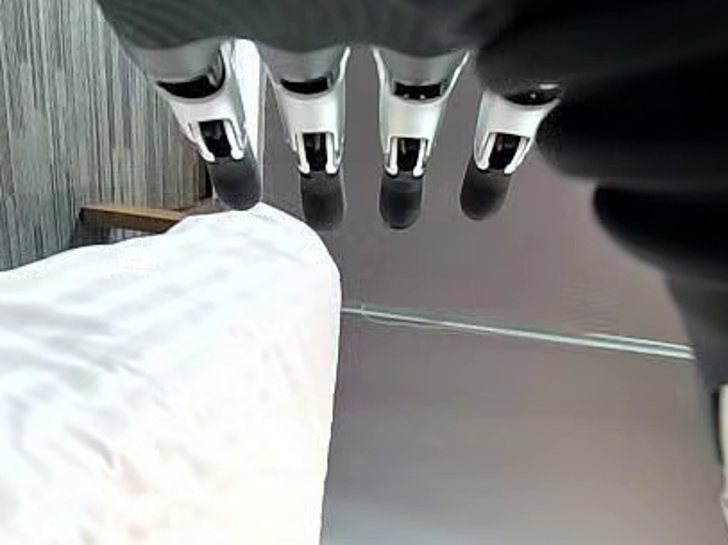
**Question:** Compute the depth of the spot at pixel (609,45) in camera coordinates.
**Answer:** Close to 2.5 in.

**Question:** Compared with the spot at pixel (437,92), is the spot at pixel (562,422) closer to the camera? (Y/N)
**Answer:** N

**Question:** Report the depth value at the spot at pixel (247,9).
**Answer:** Roughly 3.2 in.

**Question:** The spot at pixel (458,45) is less than 2.4 in from camera, true? (Y/N)
**Answer:** N

**Question:** Estimate the distance from the camera to the spot at pixel (662,161).
**Answer:** Estimated at 2.6 in.

**Question:** In this photo, does the spot at pixel (371,506) lie less than 50 in from the point the shot was taken from? (Y/N)
**Answer:** N

**Question:** Distance, the spot at pixel (247,9) to the spot at pixel (437,92)?
**Answer:** It comes to 2.9 in.

